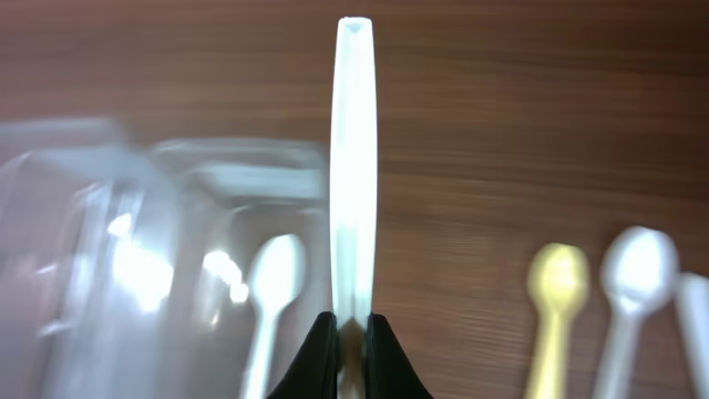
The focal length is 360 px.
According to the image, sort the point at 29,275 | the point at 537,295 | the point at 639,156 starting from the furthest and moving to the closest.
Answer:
the point at 29,275 > the point at 639,156 > the point at 537,295

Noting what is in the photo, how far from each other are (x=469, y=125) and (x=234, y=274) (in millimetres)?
251

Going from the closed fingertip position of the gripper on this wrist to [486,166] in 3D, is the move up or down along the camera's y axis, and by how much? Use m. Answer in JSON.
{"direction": "up", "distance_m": 0.063}

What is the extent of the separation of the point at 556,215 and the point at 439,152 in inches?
4.38

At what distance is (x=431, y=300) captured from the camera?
288mm

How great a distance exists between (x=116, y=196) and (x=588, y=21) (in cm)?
49.9

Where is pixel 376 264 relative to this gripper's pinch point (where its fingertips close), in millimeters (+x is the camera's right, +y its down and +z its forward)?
(21, 21, 207)

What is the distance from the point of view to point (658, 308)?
26.8 centimetres

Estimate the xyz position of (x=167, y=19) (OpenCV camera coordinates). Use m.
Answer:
(-0.215, -0.209, 0.417)

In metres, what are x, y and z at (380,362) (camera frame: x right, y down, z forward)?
(0.006, 0.031, 0.067)

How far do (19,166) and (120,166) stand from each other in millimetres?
116

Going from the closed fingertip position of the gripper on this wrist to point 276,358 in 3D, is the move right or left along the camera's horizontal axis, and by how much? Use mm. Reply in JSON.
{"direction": "left", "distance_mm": 60}

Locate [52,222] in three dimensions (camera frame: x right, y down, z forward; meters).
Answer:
(-0.292, 0.024, 0.348)

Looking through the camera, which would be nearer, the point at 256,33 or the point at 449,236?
the point at 449,236

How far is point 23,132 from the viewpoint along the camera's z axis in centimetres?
38.7

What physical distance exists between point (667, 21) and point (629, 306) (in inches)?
11.10

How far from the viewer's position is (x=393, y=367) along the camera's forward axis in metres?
0.064

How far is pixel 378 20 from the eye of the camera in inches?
15.06

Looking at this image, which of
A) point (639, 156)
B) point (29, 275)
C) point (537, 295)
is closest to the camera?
point (537, 295)

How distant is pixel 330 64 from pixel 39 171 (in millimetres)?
321

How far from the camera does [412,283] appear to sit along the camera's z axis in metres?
0.294

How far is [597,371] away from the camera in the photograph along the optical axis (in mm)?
260

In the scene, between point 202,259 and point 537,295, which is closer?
point 537,295

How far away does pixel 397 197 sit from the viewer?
31.8 centimetres

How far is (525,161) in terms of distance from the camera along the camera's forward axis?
31.6cm

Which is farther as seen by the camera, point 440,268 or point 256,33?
point 256,33

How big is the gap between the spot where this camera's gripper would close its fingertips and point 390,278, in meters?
0.207
